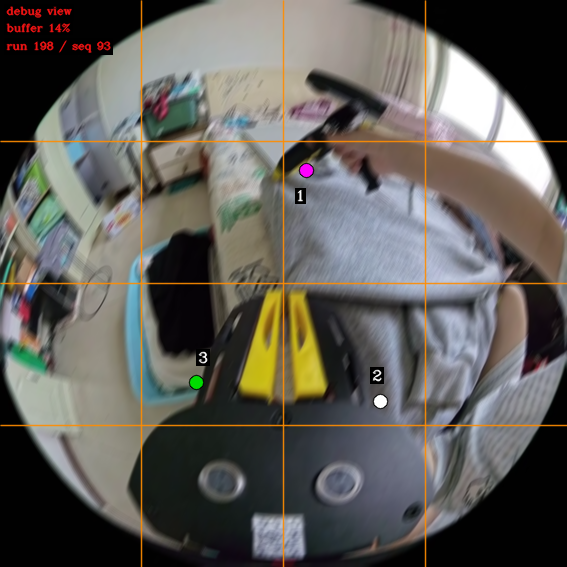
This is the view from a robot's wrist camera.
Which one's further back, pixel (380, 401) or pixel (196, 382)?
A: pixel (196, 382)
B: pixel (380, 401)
A
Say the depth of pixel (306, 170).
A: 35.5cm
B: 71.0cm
A
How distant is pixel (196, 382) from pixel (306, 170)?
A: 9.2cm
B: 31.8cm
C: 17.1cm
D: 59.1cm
D
